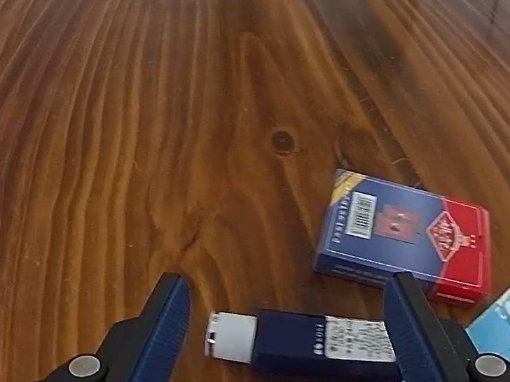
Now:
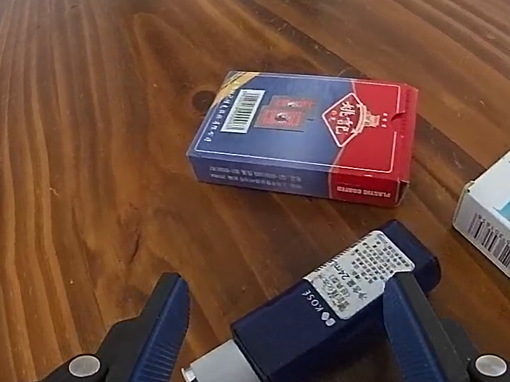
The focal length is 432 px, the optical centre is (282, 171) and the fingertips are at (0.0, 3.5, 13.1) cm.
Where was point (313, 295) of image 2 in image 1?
[321, 329]
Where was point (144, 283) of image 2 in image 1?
[191, 268]
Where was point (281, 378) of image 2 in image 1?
[266, 362]
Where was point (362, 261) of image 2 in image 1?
[366, 333]
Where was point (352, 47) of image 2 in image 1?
[412, 139]
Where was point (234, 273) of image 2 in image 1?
[261, 287]
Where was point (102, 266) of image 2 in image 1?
[161, 242]
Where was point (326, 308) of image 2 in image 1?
[321, 342]
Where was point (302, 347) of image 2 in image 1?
[291, 352]
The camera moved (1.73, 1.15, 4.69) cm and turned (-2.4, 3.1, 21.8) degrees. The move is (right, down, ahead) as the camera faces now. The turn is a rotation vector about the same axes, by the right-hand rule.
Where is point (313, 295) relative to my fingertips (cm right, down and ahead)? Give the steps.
Match in image 1: (321, 329)
Lens distortion: too large to triangulate
Estimated depth ≈ 12.6 cm
Right of the camera = (x - centre x) · depth / focal length = (313 - 282) · 12.6 / 432 = 0.9 cm
Down from the camera = (y - centre y) · depth / focal length = (295 - 171) · 12.6 / 432 = 3.6 cm
From the fingertips = (right, down, depth) - fingertips = (0.9, 3.6, 12.6) - (0.0, 3.5, 13.1) = (0.9, 0.1, -0.5) cm
Would closing now pinch that exact spot? yes
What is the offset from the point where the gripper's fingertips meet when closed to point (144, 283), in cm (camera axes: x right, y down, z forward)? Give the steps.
Match in image 1: (191, 268)
Lens distortion: too large to triangulate
Estimated depth ≈ 15.8 cm
Right of the camera ≈ -5.4 cm
Down from the camera ≈ 4.4 cm
From the fingertips = (right, down, depth) - fingertips = (-5.4, 4.4, 15.8) - (0.0, 3.5, 13.1) = (-5.4, 0.9, 2.7) cm
Would closing now pinch that exact spot? no
